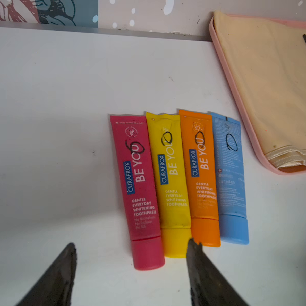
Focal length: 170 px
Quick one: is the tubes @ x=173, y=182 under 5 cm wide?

yes

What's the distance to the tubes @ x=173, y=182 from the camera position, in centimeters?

17.5 cm

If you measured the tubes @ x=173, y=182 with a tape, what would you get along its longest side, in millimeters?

146 mm

